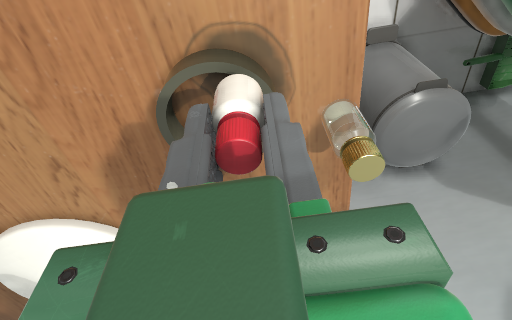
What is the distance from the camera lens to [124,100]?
229 mm

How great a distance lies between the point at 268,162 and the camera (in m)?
0.11

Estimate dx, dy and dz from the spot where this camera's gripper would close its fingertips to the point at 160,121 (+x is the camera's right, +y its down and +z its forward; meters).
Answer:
(-0.062, -0.007, 0.058)

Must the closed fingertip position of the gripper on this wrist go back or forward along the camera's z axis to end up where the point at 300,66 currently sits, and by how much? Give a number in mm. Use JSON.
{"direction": "forward", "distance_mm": 61}

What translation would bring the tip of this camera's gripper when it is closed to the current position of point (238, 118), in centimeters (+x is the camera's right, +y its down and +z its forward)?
(0.0, 0.2, -2.4)

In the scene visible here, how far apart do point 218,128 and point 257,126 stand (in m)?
0.02

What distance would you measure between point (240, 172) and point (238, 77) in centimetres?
5.5

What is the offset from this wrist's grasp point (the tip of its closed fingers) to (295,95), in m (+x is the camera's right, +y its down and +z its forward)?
(0.040, -0.031, 0.077)

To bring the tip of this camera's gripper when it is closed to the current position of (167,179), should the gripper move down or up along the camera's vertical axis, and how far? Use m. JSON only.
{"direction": "down", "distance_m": 0.028}

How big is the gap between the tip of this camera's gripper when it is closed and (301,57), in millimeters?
89

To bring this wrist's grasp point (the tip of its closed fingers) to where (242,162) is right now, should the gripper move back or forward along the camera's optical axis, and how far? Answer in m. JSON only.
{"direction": "back", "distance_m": 0.028}

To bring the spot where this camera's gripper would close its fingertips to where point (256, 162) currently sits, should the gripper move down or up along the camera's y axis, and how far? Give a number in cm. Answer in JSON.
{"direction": "down", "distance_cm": 2.2}

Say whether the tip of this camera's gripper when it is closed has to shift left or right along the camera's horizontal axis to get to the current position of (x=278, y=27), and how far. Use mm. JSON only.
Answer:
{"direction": "right", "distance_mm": 24}

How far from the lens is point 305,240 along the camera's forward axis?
69 millimetres

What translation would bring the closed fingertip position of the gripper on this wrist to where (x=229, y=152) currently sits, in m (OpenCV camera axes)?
(-0.003, 0.018, -0.032)

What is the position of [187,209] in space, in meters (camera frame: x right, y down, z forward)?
(-0.012, 0.009, 0.053)

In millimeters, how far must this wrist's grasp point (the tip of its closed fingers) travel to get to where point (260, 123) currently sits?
17

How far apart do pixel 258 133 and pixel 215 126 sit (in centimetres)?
2.5

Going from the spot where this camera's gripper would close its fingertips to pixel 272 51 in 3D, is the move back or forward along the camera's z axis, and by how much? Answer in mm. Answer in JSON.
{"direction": "forward", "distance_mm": 53}

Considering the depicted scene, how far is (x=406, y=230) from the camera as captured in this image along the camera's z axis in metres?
0.07
